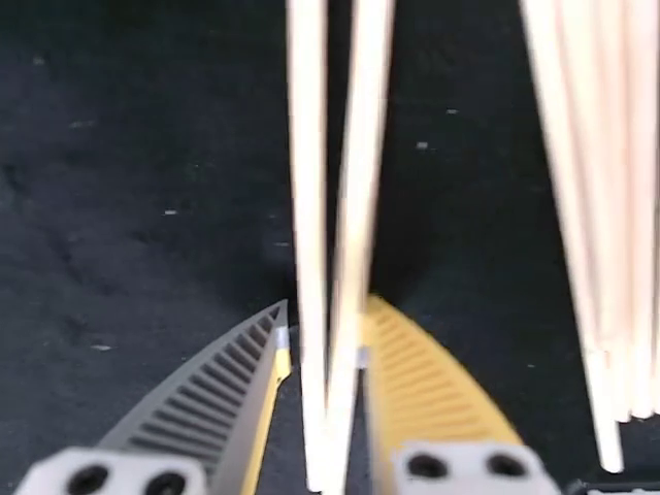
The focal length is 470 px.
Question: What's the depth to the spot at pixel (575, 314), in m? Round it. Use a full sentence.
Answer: In this image, the depth of the spot at pixel (575, 314) is roughly 0.12 m.

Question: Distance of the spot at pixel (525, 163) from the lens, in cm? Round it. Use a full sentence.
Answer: The spot at pixel (525, 163) lies at roughly 10 cm from the camera.

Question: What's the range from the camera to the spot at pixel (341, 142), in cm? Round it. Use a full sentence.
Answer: The camera is separated from the spot at pixel (341, 142) by 10 cm.

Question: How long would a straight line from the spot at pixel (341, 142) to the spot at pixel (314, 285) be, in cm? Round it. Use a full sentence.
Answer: A straight line from the spot at pixel (341, 142) to the spot at pixel (314, 285) would be 3 cm long.

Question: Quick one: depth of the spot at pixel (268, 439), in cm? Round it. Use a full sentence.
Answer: Relative to the camera, the spot at pixel (268, 439) sits at a depth of 14 cm.

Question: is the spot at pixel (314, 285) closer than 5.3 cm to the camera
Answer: No.

